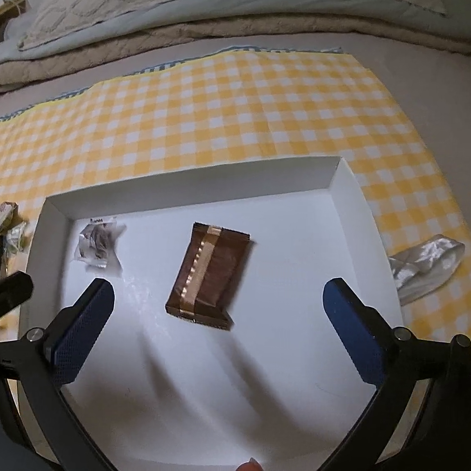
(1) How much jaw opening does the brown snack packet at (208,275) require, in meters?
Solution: 0.05m wide.
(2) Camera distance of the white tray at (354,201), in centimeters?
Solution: Somewhere near 21cm.
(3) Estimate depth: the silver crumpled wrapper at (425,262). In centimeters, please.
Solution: That's 18cm.
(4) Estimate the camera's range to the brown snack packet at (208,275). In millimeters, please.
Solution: Around 211mm.
